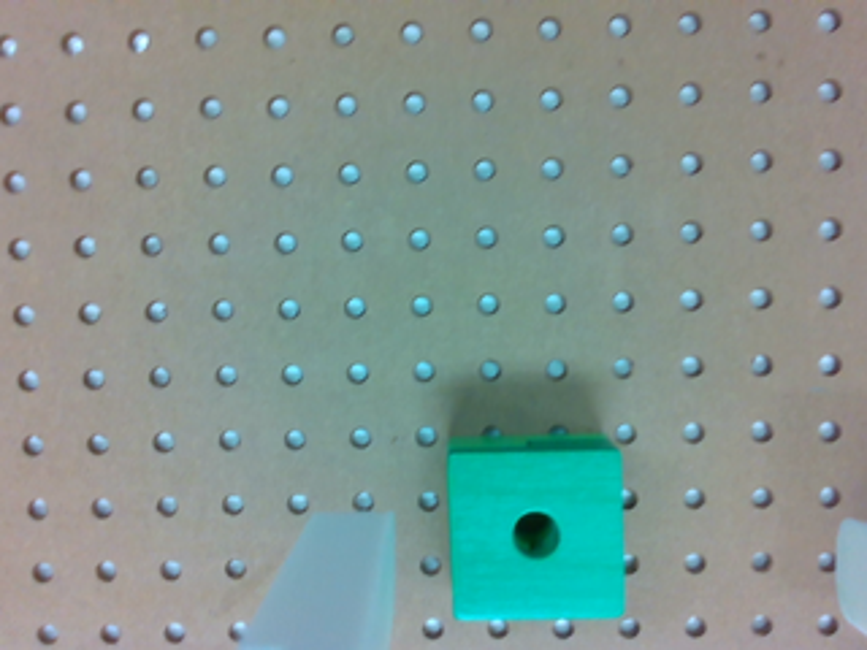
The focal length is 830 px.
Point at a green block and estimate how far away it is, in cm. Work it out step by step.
Location: (535, 499)
Edge pixels: (534, 438), (538, 620)
Size in pixels = √((538 - 534)² + (620 - 438)²) = 182 px
Actual size ≈ 6.2 cm
Distance = focal length · actual size / size in pixels = 830 · 6.2 / 182 = 28.3 cm
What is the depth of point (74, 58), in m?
0.311
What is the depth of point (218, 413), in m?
0.320
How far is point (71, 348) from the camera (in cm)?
32.0
